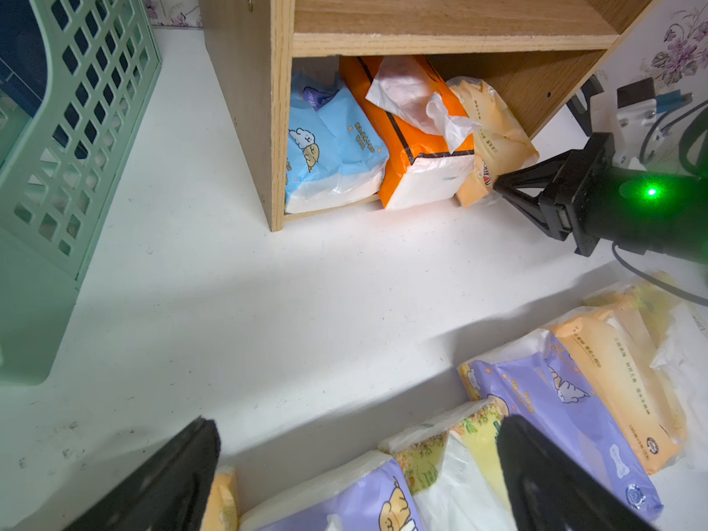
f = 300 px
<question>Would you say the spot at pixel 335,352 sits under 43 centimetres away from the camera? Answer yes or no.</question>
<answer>yes</answer>
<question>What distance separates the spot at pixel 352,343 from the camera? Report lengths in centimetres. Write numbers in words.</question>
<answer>twenty-seven centimetres</answer>
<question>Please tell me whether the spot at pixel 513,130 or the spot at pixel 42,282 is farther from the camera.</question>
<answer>the spot at pixel 513,130</answer>
